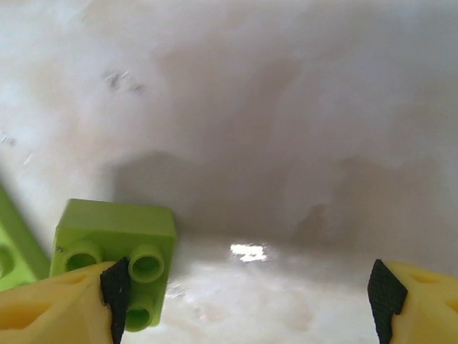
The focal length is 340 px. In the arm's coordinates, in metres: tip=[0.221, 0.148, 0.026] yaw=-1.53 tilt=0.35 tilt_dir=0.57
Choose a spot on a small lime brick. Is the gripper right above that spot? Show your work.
Small lime brick: at (117, 241)
Spot straight below the gripper: (260, 247)
Gap right in the image ≈ -0.038 m
Gap up in the image ≈ 0.009 m
Image right, in the arm's axes = (cos(yaw), sin(yaw)) = (cos(-1.53), sin(-1.53)) = (0.041, -0.999)
Image up, in the arm's axes = (-sin(yaw), cos(yaw)) = (0.999, 0.041)
Move = gap right × image right + gap up × image up = -0.038 × (0.041, -0.999) + 0.009 × (0.999, 0.041) = (0.007, 0.038) m
Goal = tip + move = (0.221, 0.148) + (0.007, 0.038) = (0.228, 0.186) m
Distance to move = √(0.007² + 0.038²) = 0.039 m
Lined up (within 0.02 m)? 0.039 ≥ 0.02, so no
